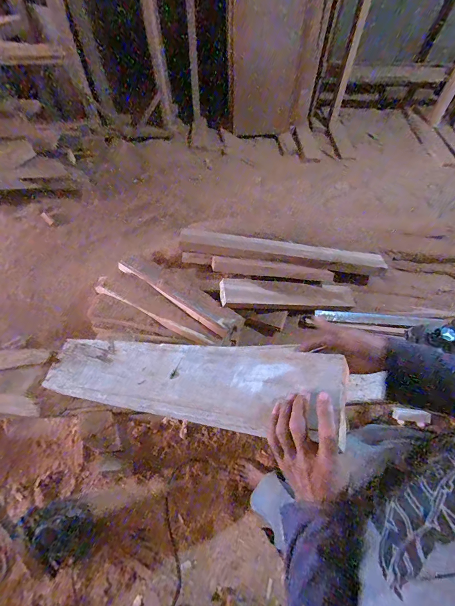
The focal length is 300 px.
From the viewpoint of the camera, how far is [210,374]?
471mm

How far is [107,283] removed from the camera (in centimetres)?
139.8

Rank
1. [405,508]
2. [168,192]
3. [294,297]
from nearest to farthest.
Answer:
1. [405,508]
2. [294,297]
3. [168,192]

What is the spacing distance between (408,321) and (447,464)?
1.313m

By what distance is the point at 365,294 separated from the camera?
5.050 feet

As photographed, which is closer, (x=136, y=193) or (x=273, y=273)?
(x=273, y=273)

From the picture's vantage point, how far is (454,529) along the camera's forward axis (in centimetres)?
25.7

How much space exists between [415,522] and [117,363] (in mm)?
496

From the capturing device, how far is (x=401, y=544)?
28.9 cm

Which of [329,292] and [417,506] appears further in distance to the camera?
[329,292]

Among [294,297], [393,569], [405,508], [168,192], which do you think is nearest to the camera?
[393,569]

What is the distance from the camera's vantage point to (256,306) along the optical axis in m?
1.275

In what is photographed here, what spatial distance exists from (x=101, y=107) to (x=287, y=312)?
165.4cm

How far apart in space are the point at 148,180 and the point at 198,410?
1.585 m

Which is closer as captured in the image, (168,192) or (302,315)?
(302,315)

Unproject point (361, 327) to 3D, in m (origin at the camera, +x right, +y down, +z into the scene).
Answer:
(0.635, 0.116, 1.413)

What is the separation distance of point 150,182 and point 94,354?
137.5 centimetres

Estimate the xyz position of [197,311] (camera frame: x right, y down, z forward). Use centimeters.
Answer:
(-12.4, 3.6, 123.2)

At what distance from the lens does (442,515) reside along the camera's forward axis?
0.276 m

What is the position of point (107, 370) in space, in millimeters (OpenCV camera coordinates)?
(-233, 131, 575)

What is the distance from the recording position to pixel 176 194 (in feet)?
5.806

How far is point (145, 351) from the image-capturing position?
1.818 feet

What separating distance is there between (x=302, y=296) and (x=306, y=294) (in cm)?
4.3
